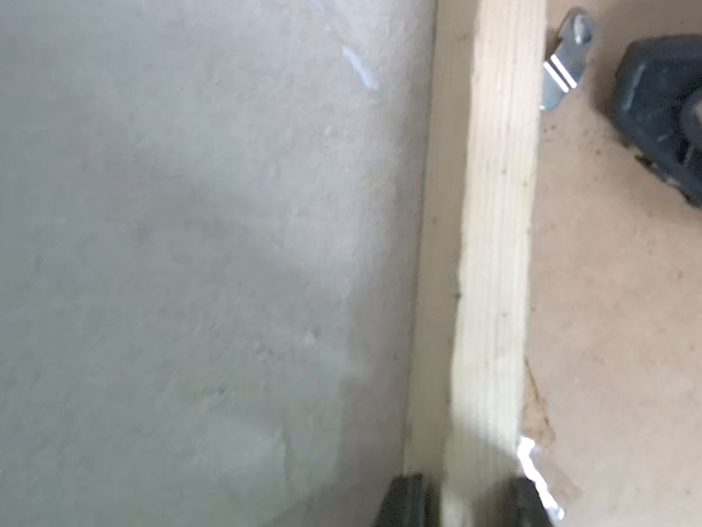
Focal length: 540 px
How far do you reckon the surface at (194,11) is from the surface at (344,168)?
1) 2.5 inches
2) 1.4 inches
2) 1.4 inches
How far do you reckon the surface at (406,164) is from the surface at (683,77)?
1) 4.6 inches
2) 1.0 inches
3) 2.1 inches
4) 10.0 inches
3) 2.1 inches
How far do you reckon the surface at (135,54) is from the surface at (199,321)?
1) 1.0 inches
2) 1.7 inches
2) 1.7 inches
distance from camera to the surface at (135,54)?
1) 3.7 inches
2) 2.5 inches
1) 3.7 inches
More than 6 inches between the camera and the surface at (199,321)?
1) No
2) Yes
1) No
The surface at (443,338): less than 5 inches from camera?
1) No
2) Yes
2) Yes
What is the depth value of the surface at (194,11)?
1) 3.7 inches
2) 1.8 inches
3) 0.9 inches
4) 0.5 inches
1) 3.7 inches
